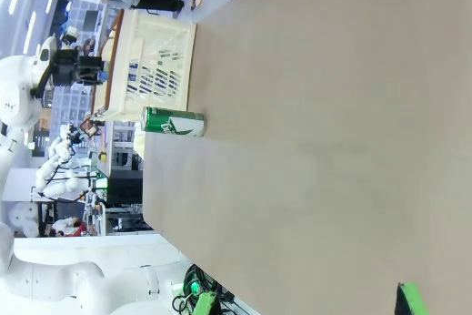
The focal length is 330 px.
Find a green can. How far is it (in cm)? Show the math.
Pixel: (173, 121)
Endpoints: (171, 134), (174, 110)
Span in pixels = sqrt((174 - 171)^2 + (134 - 110)^2) = 24 px
True span: about 4.6 cm
Depth = focal length * true span / span in pixels = 330 * 4.6 / 24 = 63.2 cm
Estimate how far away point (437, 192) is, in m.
0.27
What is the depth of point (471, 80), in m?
0.23
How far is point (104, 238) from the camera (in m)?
1.62
